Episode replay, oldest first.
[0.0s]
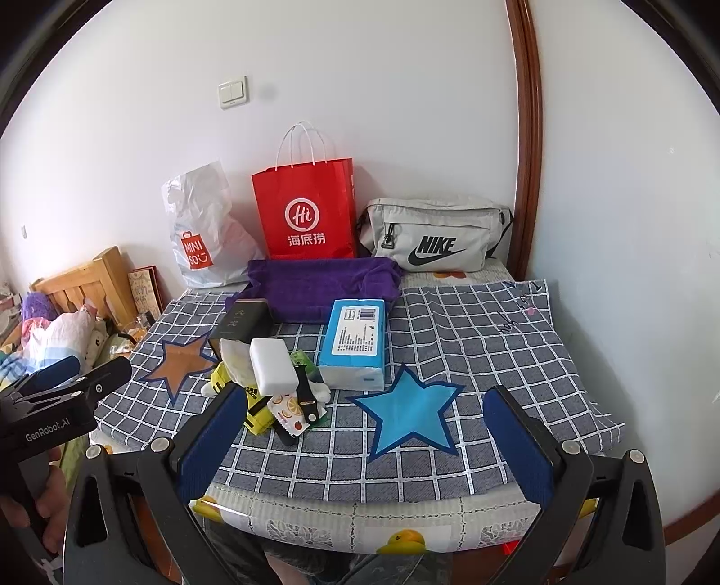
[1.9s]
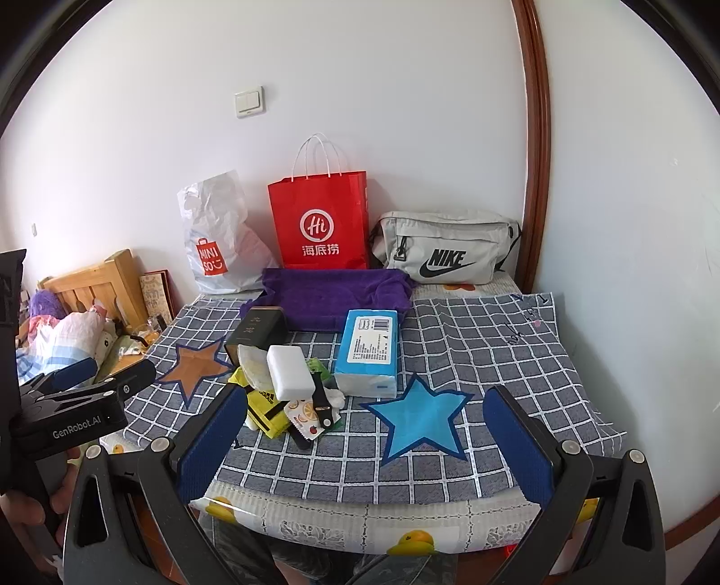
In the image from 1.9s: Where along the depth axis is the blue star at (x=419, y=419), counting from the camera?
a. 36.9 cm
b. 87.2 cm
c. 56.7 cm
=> a.
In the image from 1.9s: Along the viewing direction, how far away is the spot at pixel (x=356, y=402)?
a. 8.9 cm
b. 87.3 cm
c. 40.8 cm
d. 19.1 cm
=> c.
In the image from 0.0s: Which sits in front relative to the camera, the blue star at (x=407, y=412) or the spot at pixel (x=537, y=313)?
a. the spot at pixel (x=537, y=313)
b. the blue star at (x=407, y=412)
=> b.
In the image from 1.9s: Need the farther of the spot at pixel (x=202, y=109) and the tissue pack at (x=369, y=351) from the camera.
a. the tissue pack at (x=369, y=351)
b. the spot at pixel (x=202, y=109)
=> b.
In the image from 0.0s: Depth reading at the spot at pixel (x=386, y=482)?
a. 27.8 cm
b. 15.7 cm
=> a.
